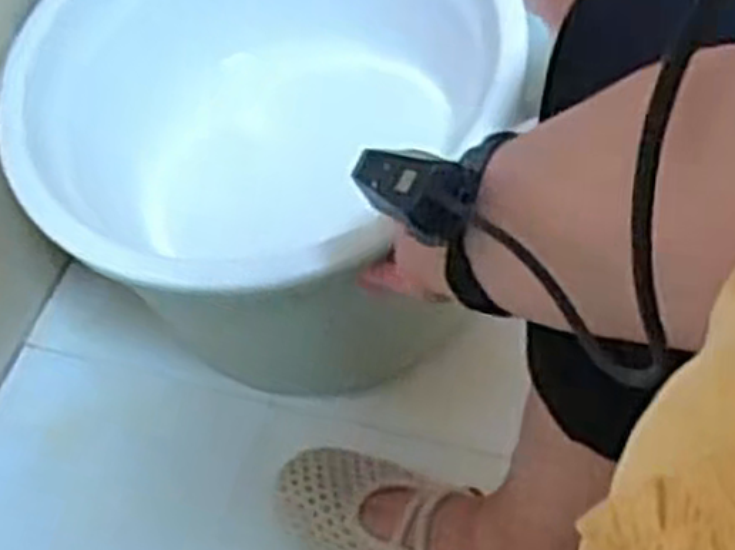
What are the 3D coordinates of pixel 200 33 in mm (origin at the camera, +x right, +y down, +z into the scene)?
(-147, -212, 954)

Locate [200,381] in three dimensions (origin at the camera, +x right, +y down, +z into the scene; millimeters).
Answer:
(-145, 92, 951)

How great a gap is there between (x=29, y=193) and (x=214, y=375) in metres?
0.260

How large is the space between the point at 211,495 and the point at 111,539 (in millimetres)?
82

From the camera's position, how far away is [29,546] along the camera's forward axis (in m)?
0.849

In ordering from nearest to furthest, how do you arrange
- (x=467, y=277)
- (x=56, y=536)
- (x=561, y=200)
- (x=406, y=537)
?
(x=561, y=200) → (x=467, y=277) → (x=406, y=537) → (x=56, y=536)

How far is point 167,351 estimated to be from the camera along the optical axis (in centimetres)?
96.9

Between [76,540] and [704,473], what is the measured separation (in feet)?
2.356

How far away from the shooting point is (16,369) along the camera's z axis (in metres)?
0.946

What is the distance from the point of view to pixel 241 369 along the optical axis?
2.994 feet

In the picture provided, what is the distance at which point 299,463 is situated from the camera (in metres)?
0.829

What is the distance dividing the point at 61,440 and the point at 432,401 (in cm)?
30.6

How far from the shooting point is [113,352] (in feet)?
3.162

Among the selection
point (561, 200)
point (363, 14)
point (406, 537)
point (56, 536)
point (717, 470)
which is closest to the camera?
point (717, 470)

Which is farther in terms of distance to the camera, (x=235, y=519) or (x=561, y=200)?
(x=235, y=519)

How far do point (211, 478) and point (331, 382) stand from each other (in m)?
0.123

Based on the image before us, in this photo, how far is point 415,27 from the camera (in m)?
0.921

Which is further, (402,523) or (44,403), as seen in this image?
(44,403)

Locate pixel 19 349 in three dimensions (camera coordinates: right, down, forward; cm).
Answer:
(-29.7, 6.4, 93.6)

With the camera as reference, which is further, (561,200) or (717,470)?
(561,200)

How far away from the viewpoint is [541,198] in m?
0.437

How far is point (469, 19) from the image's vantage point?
0.859 meters

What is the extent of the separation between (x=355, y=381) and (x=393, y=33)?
0.973 feet
